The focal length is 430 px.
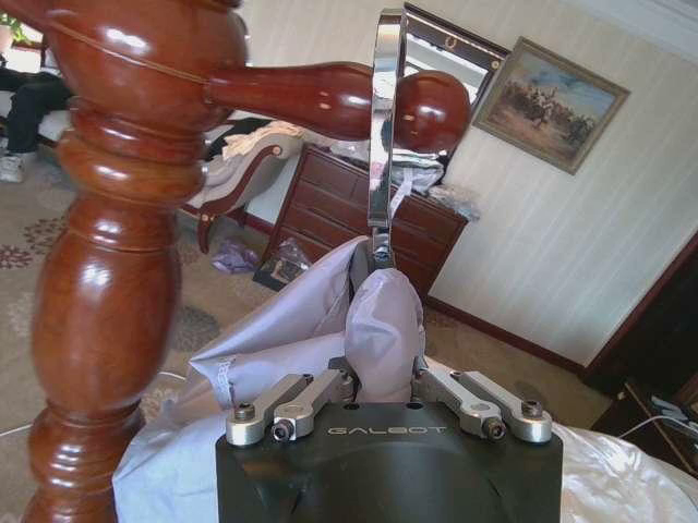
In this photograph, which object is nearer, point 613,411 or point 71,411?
point 71,411

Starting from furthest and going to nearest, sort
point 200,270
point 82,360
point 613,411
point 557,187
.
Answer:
point 557,187 > point 200,270 > point 613,411 > point 82,360

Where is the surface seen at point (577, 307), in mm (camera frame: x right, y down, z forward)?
(1802, 326, 3409)

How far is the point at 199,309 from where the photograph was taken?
7.558 ft

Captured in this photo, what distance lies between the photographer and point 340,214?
113.57 inches

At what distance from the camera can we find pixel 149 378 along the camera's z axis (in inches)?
10.83

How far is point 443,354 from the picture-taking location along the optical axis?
9.590 feet

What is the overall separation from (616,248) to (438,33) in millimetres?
2035

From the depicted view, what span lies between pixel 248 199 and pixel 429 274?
132.6 cm

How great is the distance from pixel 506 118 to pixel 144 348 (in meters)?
3.17

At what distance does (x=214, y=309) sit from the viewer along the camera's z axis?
2357 millimetres

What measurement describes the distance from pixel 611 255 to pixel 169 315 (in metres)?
3.62

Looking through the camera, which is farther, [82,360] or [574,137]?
[574,137]

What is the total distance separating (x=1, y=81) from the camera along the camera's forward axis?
8.829 feet

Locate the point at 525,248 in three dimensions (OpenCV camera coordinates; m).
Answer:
(1.338, -0.139, 3.304)

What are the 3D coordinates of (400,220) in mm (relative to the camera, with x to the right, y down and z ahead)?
(327, -307, 2846)

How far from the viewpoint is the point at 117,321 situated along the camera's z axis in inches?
9.38

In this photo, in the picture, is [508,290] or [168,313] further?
[508,290]

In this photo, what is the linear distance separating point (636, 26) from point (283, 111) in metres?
3.44

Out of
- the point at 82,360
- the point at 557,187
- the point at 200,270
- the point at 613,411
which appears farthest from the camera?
the point at 557,187

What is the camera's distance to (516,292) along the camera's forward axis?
3.44 meters

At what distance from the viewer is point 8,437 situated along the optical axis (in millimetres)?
1324

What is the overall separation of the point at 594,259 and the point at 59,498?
3.62 meters
